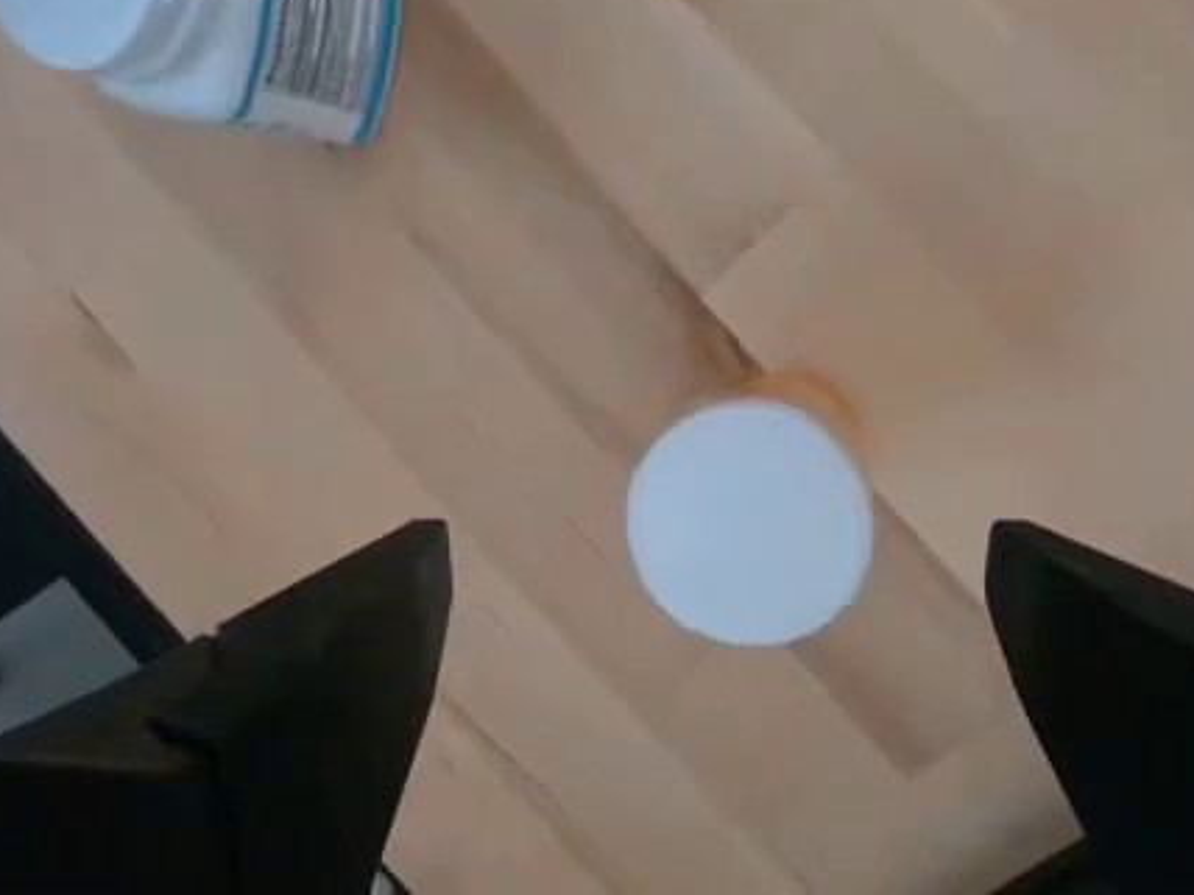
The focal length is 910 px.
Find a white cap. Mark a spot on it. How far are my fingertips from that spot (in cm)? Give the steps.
Where the fingertips would meet: at (730, 552), depth ~ 10.9 cm
White cap: at (746, 500), depth ~ 16.2 cm
Forward = object depth - fingertip depth = 16.2 - 10.9 = 5.3 cm
Right of the fingertips ~ 0.8 cm
Down from the fingertips ~ 0.0 cm
Total distance = sqrt(forward**2 + right**2 + down**2) = sqrt(5.3**2 + 0.8**2 + 0.0**2) = 5.4 cm
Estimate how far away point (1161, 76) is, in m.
0.191
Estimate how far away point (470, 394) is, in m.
0.244
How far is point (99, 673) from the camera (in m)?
0.296
